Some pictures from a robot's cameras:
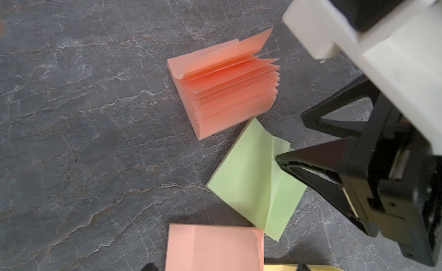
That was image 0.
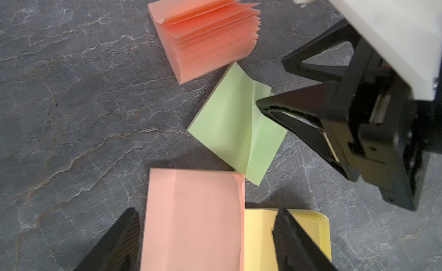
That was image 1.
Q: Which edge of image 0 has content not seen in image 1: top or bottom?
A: top
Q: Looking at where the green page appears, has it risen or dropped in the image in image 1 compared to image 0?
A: risen
